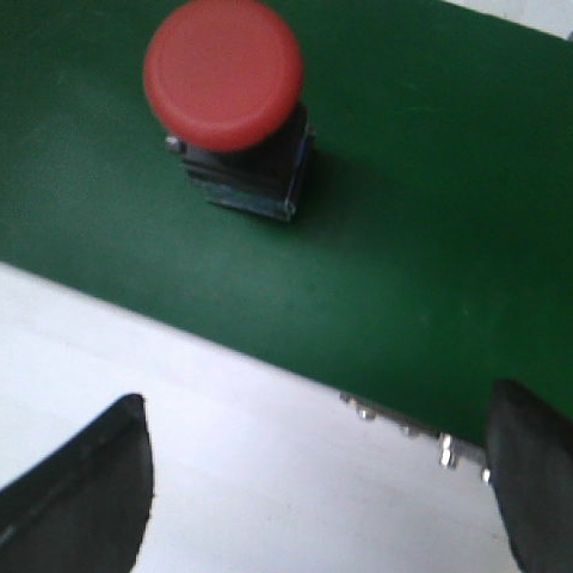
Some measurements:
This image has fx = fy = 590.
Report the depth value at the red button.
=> 13.7 centimeters.
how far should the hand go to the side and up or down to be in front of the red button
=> 2.4 centimeters to the left / 6.7 centimeters up.
